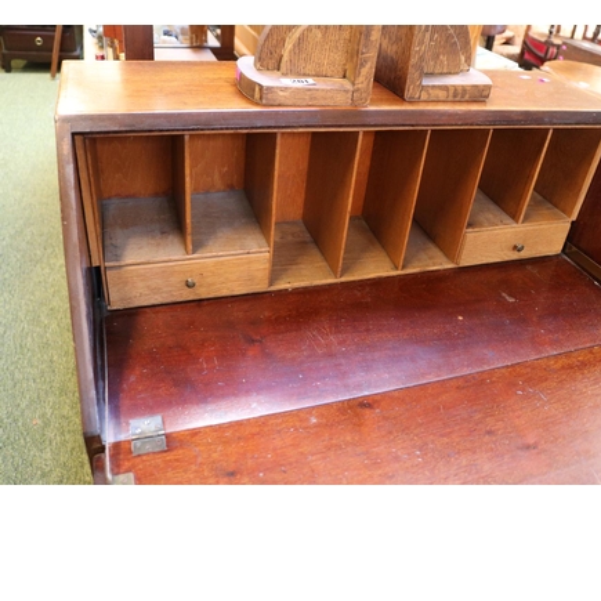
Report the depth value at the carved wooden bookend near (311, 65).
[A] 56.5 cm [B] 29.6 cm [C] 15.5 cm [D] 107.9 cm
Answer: [D]
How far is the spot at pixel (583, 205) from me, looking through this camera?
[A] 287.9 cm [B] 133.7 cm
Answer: [B]
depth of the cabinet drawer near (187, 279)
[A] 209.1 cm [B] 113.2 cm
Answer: [B]
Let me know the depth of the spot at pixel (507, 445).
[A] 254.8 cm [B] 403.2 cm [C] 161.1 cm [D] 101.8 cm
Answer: [D]
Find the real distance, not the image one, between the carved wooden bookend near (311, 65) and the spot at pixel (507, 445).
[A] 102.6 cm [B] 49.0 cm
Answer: [B]
